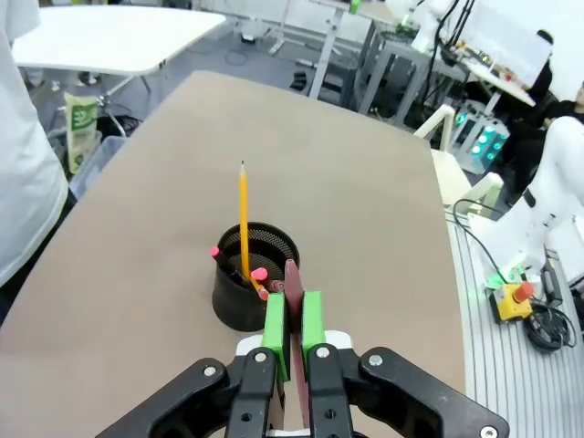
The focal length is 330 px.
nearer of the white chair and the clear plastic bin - the white chair
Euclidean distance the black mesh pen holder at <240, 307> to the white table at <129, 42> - 89.1 centimetres
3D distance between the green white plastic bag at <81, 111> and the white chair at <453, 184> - 173.4 centimetres
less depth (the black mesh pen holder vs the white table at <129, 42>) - the black mesh pen holder
